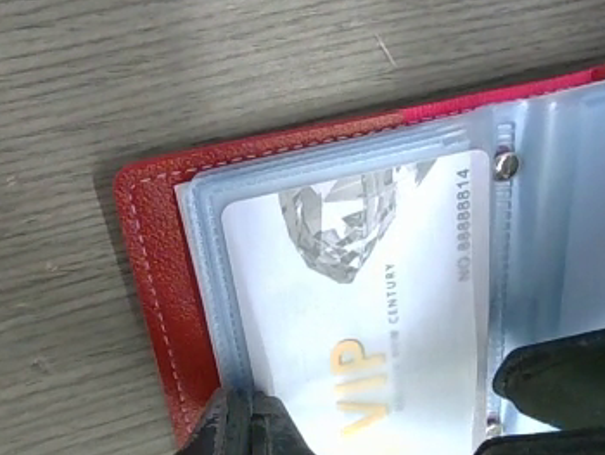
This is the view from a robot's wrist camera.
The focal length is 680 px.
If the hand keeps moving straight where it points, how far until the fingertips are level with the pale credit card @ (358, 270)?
roughly 2.0 centimeters
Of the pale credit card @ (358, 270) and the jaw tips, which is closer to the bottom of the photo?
the jaw tips
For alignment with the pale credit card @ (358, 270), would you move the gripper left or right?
right
